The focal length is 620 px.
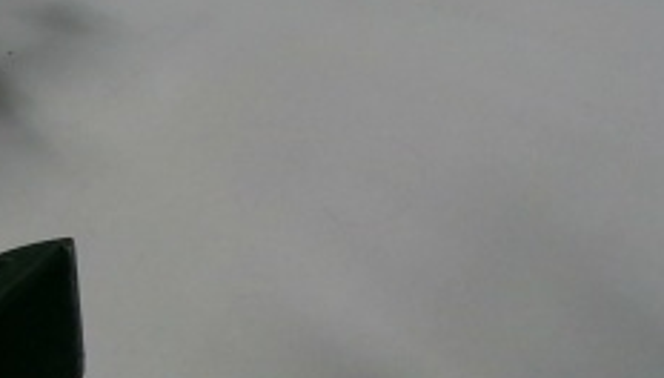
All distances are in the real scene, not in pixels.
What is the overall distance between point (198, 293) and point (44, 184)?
0.120 m

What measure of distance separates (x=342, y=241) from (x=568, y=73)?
103 millimetres

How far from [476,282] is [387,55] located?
0.118 m

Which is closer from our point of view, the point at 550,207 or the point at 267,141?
the point at 550,207

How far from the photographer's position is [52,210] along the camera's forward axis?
0.274m

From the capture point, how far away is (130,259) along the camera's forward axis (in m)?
0.239

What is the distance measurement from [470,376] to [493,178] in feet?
0.227

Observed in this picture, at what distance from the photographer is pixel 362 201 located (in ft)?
0.724

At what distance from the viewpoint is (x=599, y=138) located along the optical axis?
0.206m

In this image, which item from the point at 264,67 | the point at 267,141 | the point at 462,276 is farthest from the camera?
the point at 264,67

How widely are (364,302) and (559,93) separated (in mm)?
103

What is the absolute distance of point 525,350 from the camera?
16.9 cm

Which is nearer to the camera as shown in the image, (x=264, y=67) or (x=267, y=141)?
(x=267, y=141)

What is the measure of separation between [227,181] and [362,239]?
0.224 feet

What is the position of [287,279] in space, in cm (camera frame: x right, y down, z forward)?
(-1.5, 3.1, 20.9)

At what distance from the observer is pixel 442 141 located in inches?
8.91

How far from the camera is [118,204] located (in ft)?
0.862

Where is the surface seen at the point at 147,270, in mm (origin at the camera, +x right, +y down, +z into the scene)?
(-70, 31, 233)

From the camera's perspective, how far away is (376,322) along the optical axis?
0.189 meters

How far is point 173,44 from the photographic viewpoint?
0.331 metres

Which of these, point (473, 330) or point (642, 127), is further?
point (642, 127)

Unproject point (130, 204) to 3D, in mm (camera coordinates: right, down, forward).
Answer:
(-85, 7, 260)

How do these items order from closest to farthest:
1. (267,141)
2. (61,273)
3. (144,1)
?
(61,273), (267,141), (144,1)
